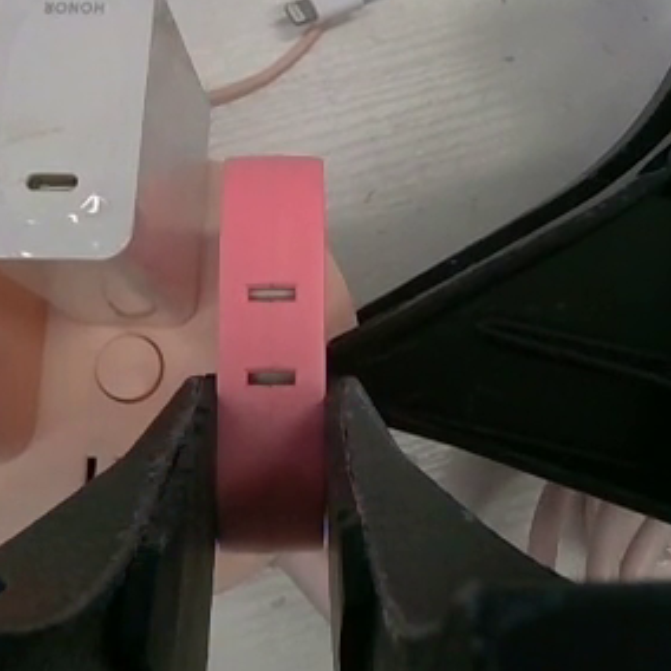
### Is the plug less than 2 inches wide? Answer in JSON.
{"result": true}

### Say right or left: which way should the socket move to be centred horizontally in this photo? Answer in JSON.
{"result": "right"}

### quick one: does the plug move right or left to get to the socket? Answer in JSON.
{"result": "left"}

